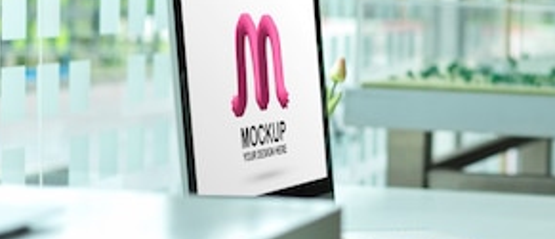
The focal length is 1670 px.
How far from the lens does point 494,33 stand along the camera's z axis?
18.2ft

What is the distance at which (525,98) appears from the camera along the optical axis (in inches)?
202

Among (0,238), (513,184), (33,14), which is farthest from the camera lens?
(513,184)

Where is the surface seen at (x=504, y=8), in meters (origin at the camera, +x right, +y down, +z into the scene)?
(0.70, -0.34, 5.13)

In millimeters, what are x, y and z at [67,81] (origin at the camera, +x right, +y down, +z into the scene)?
(-457, -83, 3688)

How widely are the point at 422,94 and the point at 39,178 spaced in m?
1.88

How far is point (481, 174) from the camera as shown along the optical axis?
16.3 feet

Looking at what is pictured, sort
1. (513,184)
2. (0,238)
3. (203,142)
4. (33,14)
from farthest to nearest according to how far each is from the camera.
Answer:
1. (513,184)
2. (33,14)
3. (203,142)
4. (0,238)

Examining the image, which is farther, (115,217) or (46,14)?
(46,14)

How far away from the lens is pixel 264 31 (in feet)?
7.96

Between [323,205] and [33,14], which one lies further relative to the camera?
[33,14]

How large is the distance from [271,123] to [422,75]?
3014 mm

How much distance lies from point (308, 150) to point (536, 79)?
114 inches

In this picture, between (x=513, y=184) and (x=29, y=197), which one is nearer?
(x=29, y=197)

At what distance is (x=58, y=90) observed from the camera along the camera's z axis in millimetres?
3634

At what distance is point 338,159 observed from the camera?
6.20 metres

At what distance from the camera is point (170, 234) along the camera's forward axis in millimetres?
1186

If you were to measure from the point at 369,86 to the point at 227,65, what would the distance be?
3.02m

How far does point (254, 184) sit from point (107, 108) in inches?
66.3

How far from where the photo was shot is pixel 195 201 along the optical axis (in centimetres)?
133

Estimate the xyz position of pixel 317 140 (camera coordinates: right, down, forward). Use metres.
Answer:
(0.06, 0.03, 2.60)

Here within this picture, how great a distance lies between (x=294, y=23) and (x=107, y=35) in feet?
4.70

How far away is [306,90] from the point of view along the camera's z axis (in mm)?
2560
